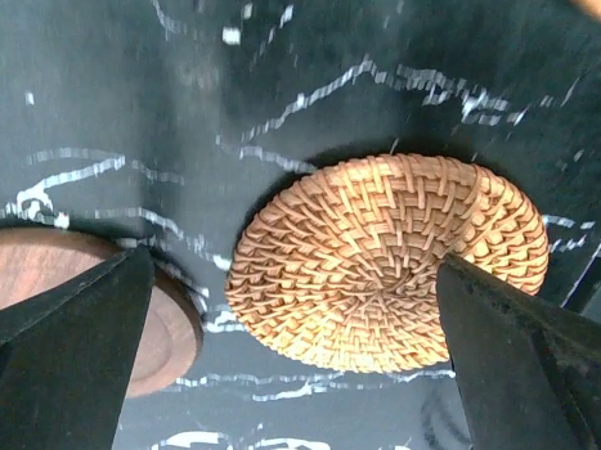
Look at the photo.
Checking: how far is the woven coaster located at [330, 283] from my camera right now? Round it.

15 cm

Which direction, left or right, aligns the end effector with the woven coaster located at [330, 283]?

right

